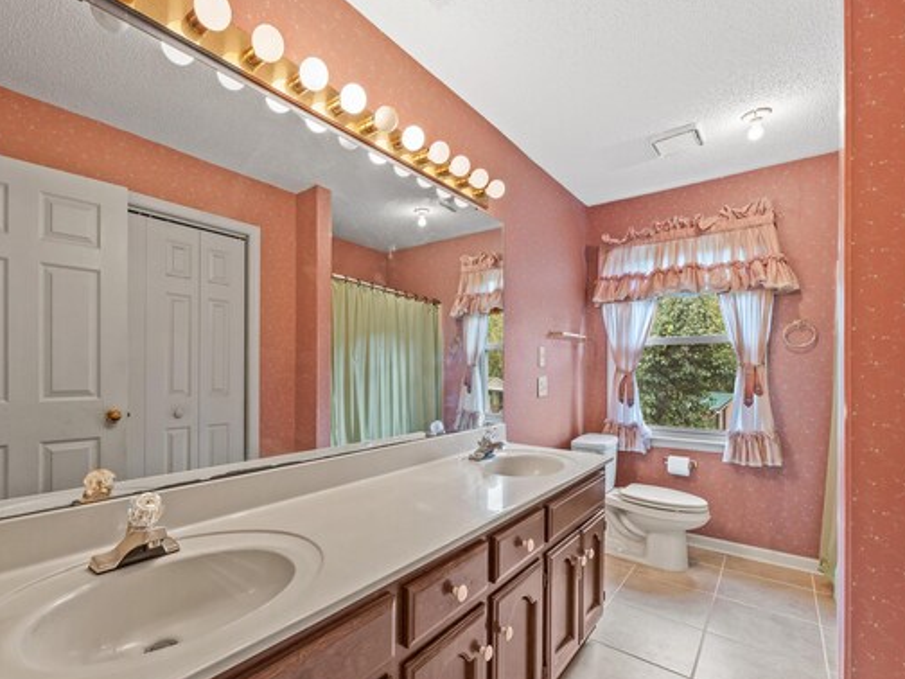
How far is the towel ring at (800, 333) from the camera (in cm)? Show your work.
Edge pixels: (781, 335), (819, 335)
True span: about 22.3 cm
Apparent span = 819 - 781 = 38 px
Focal length: about 440 px
Depth = focal length * true span / apparent span = 440 * 22.3 / 38 = 258.2 cm
